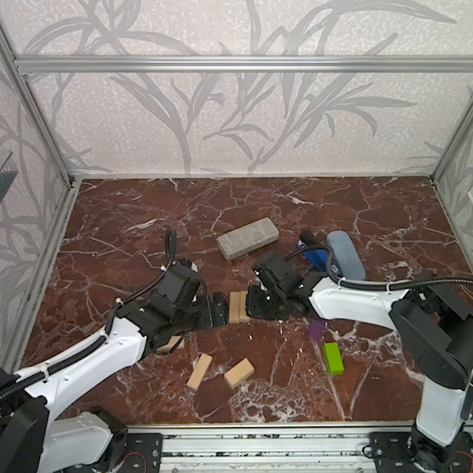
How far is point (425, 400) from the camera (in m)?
0.60
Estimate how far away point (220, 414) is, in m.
0.80
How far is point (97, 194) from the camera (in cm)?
120.4
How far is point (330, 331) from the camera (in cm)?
91.5
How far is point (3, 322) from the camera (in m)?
0.95
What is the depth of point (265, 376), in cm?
85.2
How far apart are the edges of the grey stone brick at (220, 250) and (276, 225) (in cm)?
17.1
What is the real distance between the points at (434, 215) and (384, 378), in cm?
53.9
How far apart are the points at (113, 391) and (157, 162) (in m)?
0.68
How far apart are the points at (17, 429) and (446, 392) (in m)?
0.54
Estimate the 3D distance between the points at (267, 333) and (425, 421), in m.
0.37
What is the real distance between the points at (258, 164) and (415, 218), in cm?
49.9
